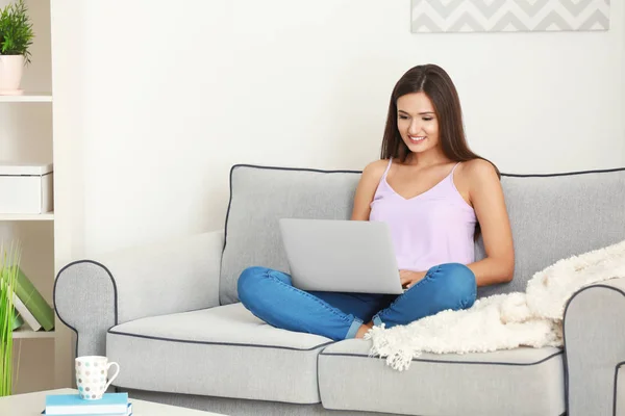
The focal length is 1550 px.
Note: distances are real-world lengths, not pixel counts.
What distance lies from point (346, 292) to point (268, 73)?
1519mm

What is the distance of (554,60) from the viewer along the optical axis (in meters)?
5.20

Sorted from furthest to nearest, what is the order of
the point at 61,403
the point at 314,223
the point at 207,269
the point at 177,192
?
the point at 177,192 > the point at 207,269 > the point at 314,223 > the point at 61,403

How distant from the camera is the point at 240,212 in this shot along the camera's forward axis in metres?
4.89

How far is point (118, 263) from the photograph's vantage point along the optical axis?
4257 mm

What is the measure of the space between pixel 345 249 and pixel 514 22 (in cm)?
161

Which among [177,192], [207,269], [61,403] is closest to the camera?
[61,403]

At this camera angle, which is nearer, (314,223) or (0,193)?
(314,223)

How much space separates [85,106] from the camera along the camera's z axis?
5.72 metres

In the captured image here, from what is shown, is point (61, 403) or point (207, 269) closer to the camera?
point (61, 403)

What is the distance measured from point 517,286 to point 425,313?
0.52 meters

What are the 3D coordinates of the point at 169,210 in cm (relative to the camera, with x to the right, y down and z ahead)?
(-53, 1, 575)

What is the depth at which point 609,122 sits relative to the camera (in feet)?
16.9

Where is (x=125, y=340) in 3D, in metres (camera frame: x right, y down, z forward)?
(-0.48, 0.34, 4.02)

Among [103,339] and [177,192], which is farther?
[177,192]

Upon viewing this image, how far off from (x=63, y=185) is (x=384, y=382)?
193cm

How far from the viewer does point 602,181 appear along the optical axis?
14.3 ft

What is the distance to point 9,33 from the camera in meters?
5.10

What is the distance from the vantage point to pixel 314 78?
5.50 metres

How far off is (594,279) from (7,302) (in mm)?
1624

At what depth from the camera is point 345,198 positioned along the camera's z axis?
4.76m

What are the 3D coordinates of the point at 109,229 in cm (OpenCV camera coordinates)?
(-75, 8, 577)

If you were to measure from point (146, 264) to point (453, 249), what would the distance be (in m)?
0.87
